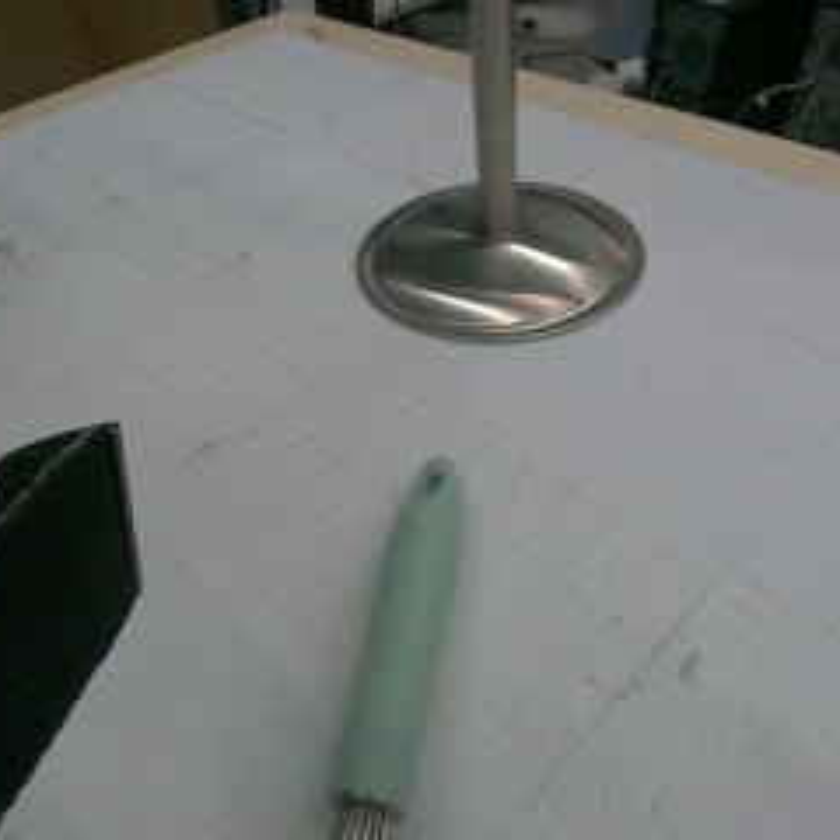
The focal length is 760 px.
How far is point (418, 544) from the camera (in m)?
0.243
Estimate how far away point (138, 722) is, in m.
0.232
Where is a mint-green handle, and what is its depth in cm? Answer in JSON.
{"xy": [421, 561], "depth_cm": 23.7}
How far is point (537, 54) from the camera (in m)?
2.461
